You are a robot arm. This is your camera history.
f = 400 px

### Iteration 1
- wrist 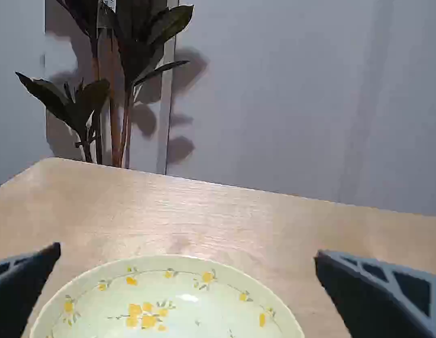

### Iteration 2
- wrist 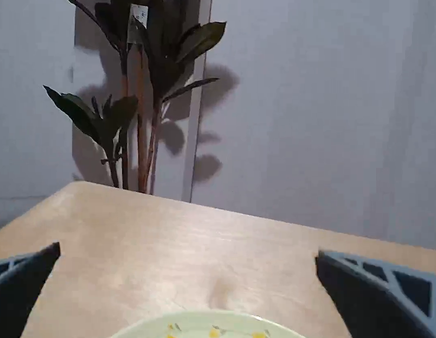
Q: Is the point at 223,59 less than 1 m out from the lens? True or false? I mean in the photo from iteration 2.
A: False
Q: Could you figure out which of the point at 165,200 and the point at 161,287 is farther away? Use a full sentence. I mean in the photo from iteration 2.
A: Comparing the point at 165,200 with the point at 161,287, the object at greater depth is the point at 165,200.
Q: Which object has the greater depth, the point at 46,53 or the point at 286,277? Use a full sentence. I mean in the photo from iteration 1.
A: Of the two, the point at 46,53 and the point at 286,277, the farther is the point at 46,53.
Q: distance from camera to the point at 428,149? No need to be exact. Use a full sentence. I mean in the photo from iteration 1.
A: The point at 428,149 has a depth from the camera of 1.5 m.
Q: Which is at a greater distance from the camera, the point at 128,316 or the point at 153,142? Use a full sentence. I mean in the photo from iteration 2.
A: Comparing how far the point at 128,316 and the point at 153,142 are from the camera, the farther is the point at 153,142.
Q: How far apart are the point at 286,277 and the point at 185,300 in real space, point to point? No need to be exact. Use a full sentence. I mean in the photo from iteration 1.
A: Going straight from the point at 286,277 to the point at 185,300 covers 0.1 m.
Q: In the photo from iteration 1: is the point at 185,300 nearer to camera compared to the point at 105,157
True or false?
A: True
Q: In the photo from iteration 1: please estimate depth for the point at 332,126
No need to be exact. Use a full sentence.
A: The depth of the point at 332,126 is 1.7 m.
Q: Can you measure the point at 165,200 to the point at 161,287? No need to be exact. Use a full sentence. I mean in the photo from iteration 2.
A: The straight-line distance between the point at 165,200 and the point at 161,287 is 0.2 m.
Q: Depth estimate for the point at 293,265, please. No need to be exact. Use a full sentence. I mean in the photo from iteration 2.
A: From the lens, the point at 293,265 is about 0.4 m away.
